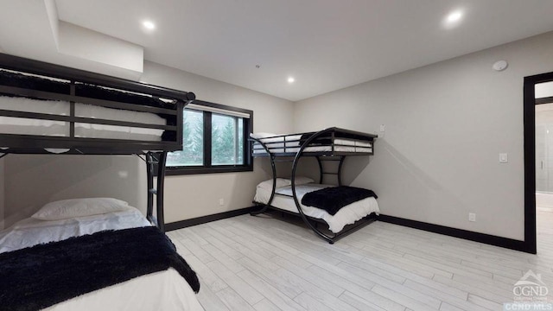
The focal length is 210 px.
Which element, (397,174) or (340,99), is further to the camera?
(340,99)

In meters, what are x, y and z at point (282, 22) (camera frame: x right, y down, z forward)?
(0.05, -1.29, 2.02)

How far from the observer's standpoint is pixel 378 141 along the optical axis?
11.2 ft

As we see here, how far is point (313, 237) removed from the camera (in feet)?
8.86

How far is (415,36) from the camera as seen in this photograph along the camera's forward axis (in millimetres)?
2229

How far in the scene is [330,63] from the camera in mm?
2873

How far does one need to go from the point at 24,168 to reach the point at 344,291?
320 centimetres

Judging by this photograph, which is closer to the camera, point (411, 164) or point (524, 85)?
point (524, 85)

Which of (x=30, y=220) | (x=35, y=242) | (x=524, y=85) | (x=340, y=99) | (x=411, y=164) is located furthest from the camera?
(x=340, y=99)

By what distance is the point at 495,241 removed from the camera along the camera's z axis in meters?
2.40

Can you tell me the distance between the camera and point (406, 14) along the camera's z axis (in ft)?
6.18

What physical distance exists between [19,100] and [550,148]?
834 cm

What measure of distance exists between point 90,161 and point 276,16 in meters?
2.58

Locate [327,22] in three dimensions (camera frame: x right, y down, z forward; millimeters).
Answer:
(494, -1295, 2018)

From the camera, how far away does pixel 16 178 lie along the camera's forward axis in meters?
2.01

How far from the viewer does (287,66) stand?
2.98 meters

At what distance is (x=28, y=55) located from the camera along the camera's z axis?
202cm

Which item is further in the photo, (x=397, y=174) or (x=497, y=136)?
(x=397, y=174)

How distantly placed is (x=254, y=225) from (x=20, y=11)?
10.0ft

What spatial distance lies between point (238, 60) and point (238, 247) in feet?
7.77

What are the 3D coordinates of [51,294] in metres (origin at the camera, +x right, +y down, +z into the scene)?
(-0.87, 0.54, 0.80)

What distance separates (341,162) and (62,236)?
3.60 metres

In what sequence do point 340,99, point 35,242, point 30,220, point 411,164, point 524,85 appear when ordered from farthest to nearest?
point 340,99
point 411,164
point 524,85
point 30,220
point 35,242
